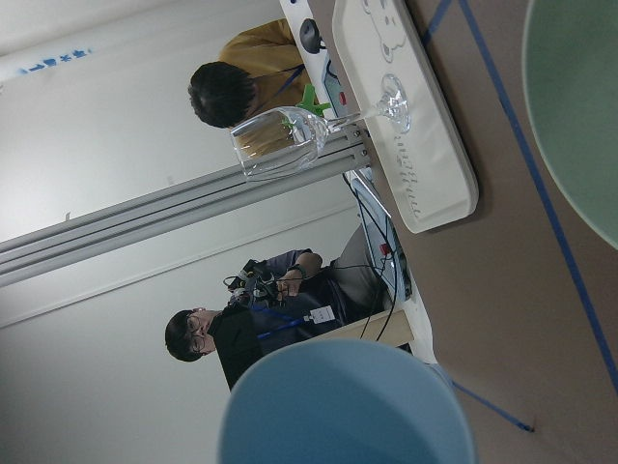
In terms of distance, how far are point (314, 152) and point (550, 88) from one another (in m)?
0.32

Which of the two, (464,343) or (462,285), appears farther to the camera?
(464,343)

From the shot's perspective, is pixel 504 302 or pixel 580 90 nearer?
pixel 580 90

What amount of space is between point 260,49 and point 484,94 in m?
1.50

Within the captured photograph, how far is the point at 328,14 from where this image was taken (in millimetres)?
670

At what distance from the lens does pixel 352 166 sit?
0.71m

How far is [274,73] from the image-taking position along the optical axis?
1.68m

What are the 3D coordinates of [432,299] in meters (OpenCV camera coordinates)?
(0.181, 0.095, 0.663)

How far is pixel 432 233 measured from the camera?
571mm

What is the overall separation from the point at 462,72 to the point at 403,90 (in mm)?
127

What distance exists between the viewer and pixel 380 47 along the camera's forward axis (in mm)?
516

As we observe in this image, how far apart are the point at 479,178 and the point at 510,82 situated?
0.349 ft

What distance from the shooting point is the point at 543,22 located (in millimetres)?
193

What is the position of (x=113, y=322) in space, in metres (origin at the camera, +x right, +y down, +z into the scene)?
(-1.093, 0.489, 2.504)

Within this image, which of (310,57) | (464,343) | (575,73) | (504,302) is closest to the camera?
(575,73)

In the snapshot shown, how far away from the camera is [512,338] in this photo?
451 millimetres

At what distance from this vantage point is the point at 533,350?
0.42m

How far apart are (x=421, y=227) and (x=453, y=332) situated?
0.16 metres

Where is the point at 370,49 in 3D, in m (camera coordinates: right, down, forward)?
(0.075, -0.227, 0.553)

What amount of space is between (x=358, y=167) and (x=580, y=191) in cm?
51.6

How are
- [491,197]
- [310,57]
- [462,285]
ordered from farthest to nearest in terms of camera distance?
[310,57] → [462,285] → [491,197]

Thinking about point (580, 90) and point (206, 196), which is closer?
point (580, 90)

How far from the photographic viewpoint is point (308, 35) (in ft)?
3.85
